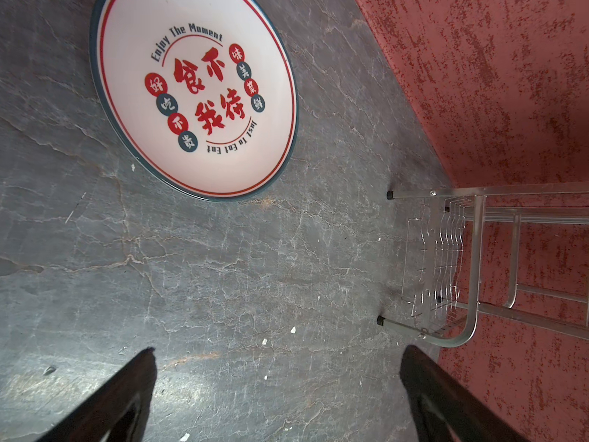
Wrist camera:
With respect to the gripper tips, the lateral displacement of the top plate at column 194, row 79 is 8 cm to the left.
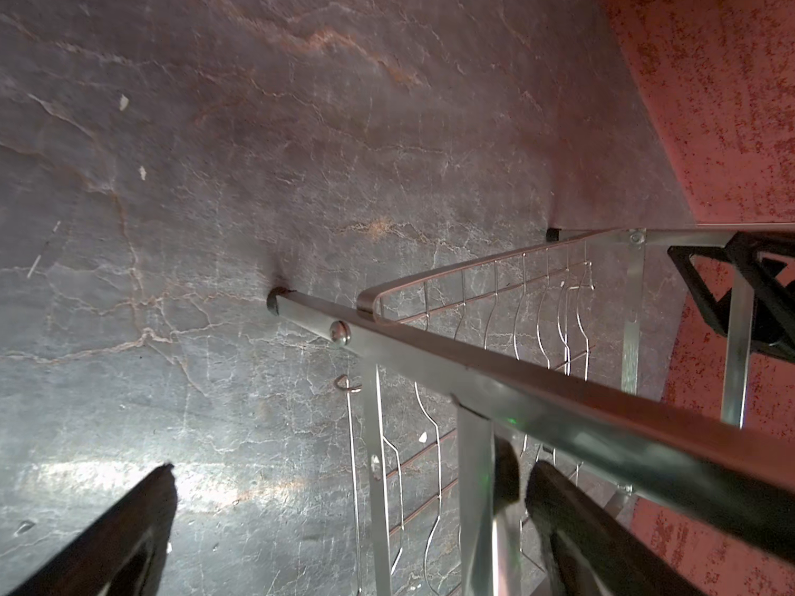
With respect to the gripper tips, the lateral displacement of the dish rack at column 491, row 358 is 4 cm to the right.
